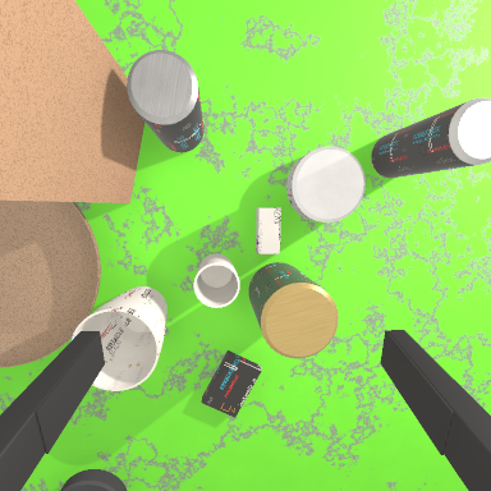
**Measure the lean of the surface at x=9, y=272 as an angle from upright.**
Approx. 90 deg

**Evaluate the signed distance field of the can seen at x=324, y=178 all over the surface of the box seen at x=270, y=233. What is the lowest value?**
Approx. 1.6cm

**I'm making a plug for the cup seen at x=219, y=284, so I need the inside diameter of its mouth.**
Approx. 4.3cm

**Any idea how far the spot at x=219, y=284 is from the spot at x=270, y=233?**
Approx. 9.0cm

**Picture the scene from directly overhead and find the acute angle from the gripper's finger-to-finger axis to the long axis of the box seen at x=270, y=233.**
Approx. 89 deg

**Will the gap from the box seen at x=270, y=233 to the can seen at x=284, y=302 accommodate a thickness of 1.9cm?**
No

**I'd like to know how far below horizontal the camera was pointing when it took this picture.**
Approx. 81 deg

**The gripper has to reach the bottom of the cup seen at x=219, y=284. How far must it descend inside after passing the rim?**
Approx. 6.5cm

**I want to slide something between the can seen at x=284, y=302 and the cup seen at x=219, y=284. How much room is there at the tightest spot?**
Approx. 2.1cm

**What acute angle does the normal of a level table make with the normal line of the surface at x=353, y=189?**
Approx. 0 deg

